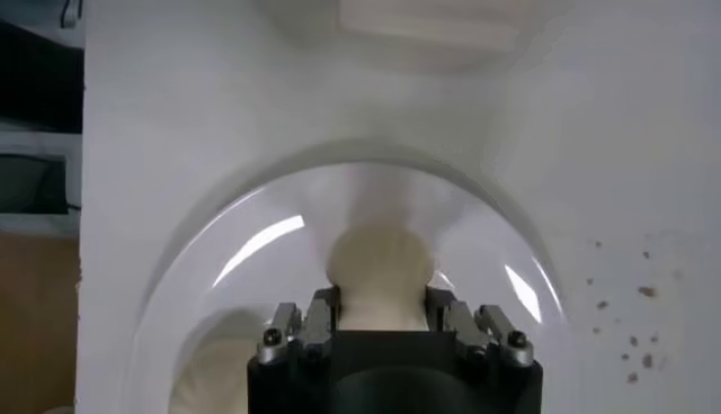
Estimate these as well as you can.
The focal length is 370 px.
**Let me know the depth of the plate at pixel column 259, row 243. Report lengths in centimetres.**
27.9 centimetres

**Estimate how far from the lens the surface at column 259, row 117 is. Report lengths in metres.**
0.294 metres

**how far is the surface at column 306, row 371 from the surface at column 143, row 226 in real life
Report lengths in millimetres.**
216 millimetres

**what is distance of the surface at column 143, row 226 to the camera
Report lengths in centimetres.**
28.5 centimetres

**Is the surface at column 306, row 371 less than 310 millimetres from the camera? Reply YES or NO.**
YES

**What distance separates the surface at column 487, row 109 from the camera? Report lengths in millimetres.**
309 millimetres

